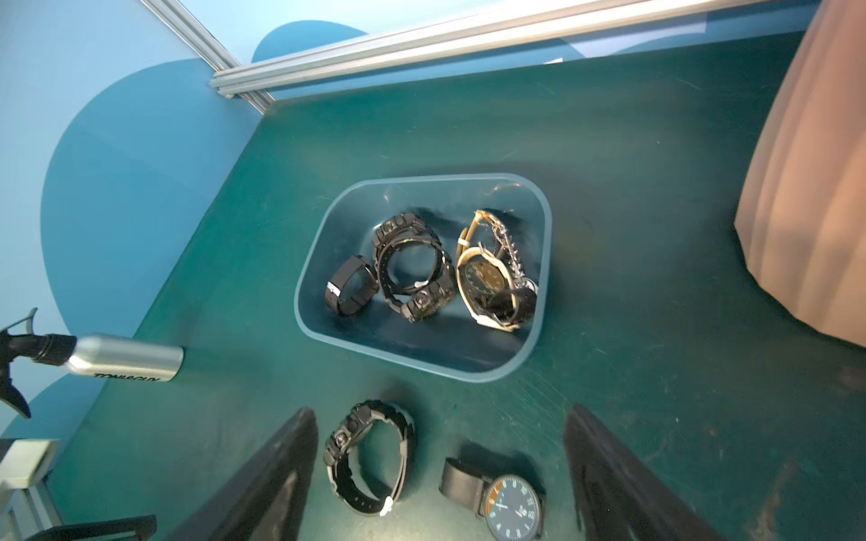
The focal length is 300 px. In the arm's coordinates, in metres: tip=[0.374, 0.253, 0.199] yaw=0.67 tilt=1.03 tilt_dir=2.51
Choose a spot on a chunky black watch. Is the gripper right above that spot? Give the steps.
Chunky black watch: at (371, 412)
Going straight down, the gripper lands at: (522, 438)
Offset right in the picture ≈ -0.118 m
Offset up in the picture ≈ 0.017 m
Picture right, in the arm's axes = (cos(yaw), sin(yaw)) = (cos(0.67), sin(0.67)) = (0.784, 0.621)
Picture up, in the arm's axes = (-sin(yaw), cos(yaw)) = (-0.621, 0.784)
Move = offset right × picture right + offset up × picture up = -0.118 × (0.784, 0.621) + 0.017 × (-0.621, 0.784) = (-0.103, -0.060) m
Target = tip + move = (0.374, 0.253) + (-0.103, -0.060) = (0.271, 0.193) m
Distance to move = √((-0.103)² + (-0.060)²) = 0.119 m
Lined up (within 0.02 m)? 0.119 ≥ 0.02, so no
